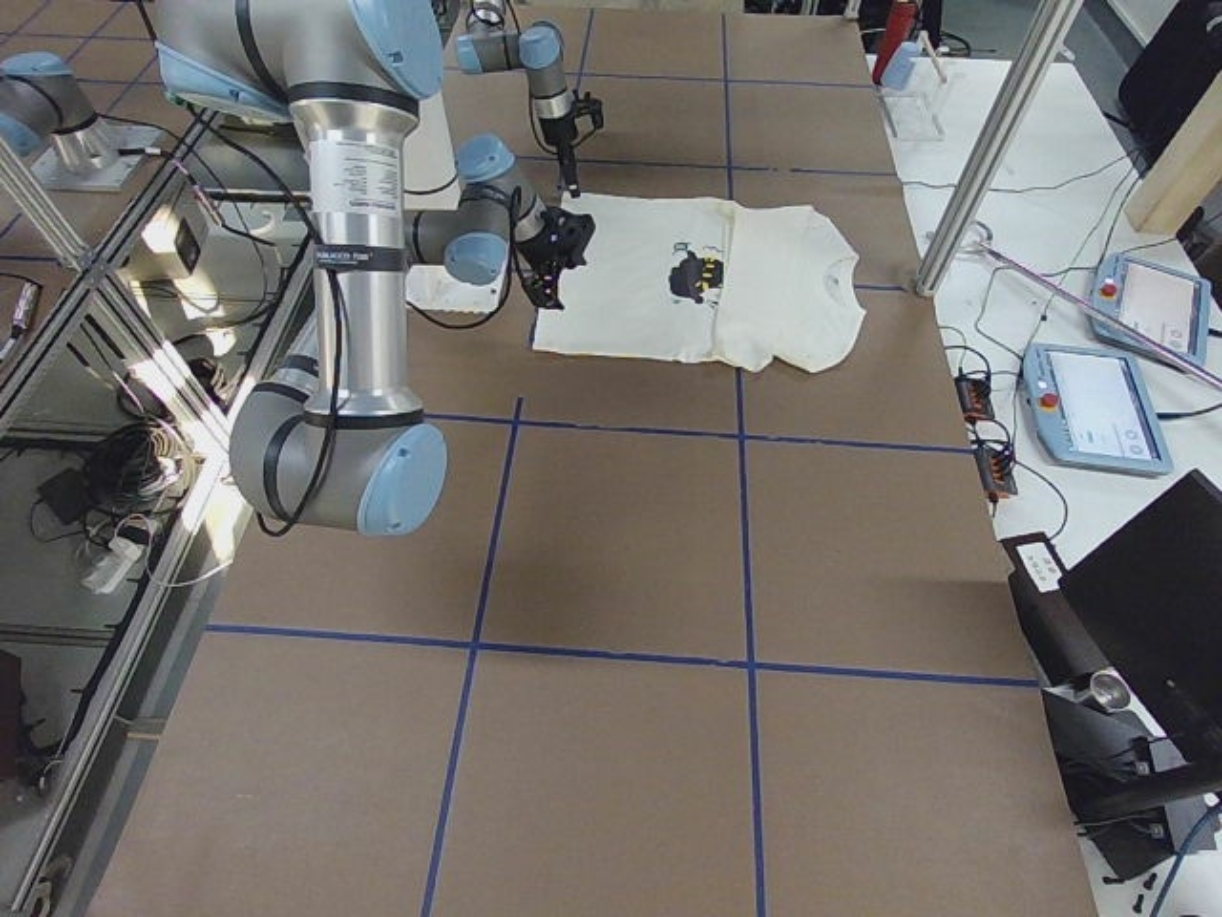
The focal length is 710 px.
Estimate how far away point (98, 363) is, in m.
1.728
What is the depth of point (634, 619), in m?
1.047
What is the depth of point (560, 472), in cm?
119.2
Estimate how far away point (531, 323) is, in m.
1.395
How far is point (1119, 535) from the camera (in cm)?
89.7
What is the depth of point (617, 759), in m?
0.934
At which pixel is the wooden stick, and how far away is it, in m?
(927, 39), 1.935 m
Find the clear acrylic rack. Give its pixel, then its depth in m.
(915, 111), 2.011 m
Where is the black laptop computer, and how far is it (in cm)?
(1152, 595), 86.3 cm
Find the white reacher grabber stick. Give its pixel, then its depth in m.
(1156, 344), 1.439 m
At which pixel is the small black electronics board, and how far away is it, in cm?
(974, 390), 137.7 cm
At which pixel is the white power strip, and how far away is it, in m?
(121, 554), 1.843 m
